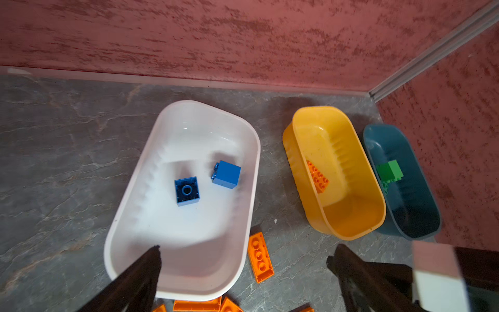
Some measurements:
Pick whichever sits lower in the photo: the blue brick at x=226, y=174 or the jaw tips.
the jaw tips
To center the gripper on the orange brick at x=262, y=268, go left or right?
right
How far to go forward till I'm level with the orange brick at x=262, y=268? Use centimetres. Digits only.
11.9
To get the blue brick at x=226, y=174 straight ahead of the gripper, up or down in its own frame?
down
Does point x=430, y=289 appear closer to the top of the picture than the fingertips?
no
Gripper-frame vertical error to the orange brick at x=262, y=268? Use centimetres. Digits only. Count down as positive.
19.9
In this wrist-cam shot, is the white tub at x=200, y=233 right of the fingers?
no
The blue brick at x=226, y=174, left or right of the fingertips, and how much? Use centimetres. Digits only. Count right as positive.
-3.3
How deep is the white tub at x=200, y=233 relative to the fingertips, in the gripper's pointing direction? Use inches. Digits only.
5.4
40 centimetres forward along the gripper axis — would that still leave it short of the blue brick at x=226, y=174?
no
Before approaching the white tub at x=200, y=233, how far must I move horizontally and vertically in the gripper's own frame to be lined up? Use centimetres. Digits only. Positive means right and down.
-7.3, 14.3
